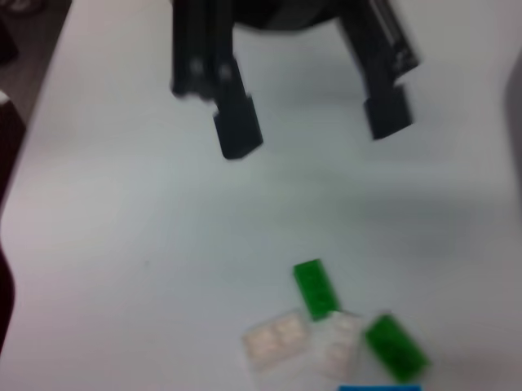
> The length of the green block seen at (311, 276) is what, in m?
0.033 m
